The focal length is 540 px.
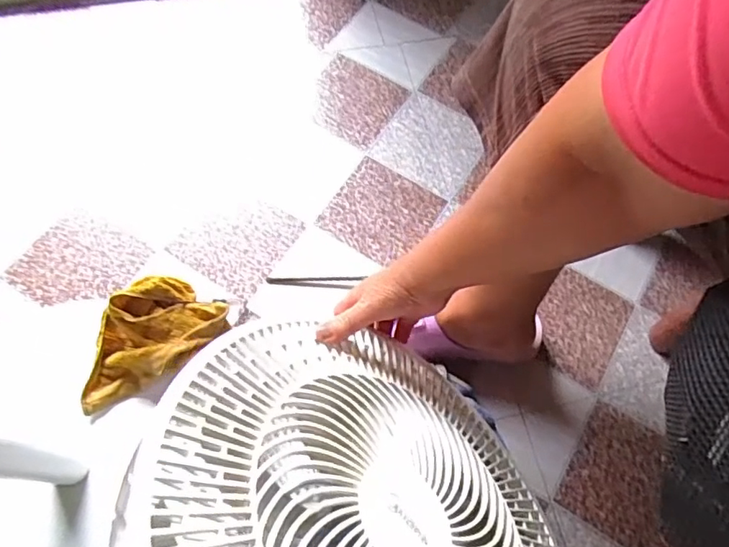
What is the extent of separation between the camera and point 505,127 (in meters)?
0.414

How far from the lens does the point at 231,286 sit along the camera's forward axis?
2.255ft

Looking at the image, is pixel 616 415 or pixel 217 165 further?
pixel 217 165

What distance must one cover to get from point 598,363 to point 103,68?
854mm

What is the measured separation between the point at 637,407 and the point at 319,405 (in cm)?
43.4

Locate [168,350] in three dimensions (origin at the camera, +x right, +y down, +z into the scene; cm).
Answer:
(-20.4, 8.0, 56.3)

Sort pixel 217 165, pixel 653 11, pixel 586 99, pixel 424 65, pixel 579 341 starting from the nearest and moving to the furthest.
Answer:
pixel 653 11 < pixel 586 99 < pixel 579 341 < pixel 424 65 < pixel 217 165

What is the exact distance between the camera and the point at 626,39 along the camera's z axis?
0.251 meters

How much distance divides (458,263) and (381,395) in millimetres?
145

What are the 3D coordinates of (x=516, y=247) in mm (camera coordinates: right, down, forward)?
(104, -17, 370)

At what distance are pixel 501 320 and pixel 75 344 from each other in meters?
0.484

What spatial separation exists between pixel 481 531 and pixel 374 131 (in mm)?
558

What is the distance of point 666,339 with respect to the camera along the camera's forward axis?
2.149 feet

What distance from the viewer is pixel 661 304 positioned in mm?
717

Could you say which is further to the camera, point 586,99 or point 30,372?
point 30,372

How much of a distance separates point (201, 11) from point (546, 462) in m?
0.826

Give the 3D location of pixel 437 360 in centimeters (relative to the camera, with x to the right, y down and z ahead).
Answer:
(8.7, 10.4, 64.2)

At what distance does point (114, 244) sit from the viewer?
27.46 inches

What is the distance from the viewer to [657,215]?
0.998 feet

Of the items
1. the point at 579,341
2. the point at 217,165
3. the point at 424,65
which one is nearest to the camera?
the point at 579,341

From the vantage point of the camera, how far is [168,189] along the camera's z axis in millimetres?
947

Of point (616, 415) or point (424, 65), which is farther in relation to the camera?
point (424, 65)

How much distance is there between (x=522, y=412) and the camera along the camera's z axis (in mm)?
643
